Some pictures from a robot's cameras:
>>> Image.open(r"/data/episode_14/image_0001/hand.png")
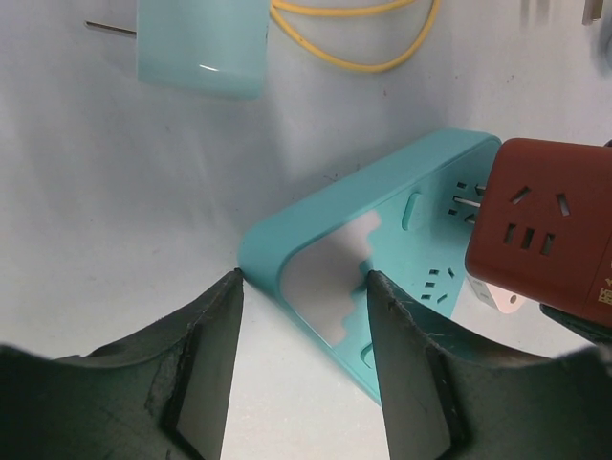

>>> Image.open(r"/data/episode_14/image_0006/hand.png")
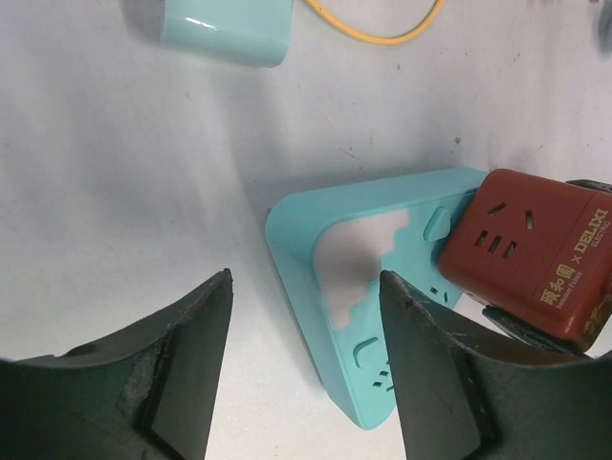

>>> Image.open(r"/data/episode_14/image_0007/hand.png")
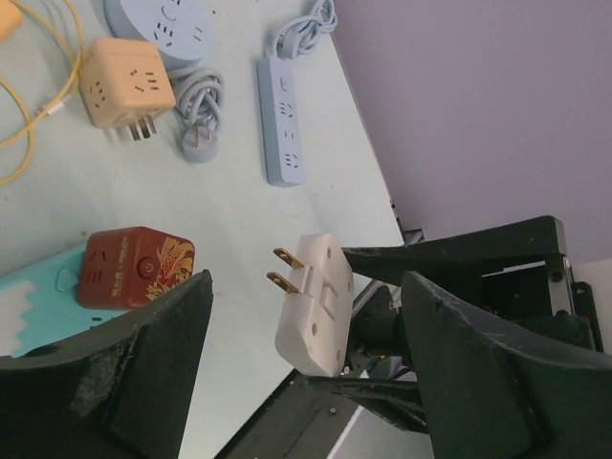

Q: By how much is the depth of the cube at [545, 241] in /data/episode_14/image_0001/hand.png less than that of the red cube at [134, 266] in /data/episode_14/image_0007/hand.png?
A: 11.6 centimeters
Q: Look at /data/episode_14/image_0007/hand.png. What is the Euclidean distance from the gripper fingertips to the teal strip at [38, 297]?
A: ~20.2 centimeters
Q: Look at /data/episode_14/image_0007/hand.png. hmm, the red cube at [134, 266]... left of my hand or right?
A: left
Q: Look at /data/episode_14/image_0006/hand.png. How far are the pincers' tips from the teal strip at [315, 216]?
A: ~2.8 centimeters
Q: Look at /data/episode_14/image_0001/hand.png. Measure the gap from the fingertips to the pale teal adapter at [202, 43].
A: ~9.1 centimeters
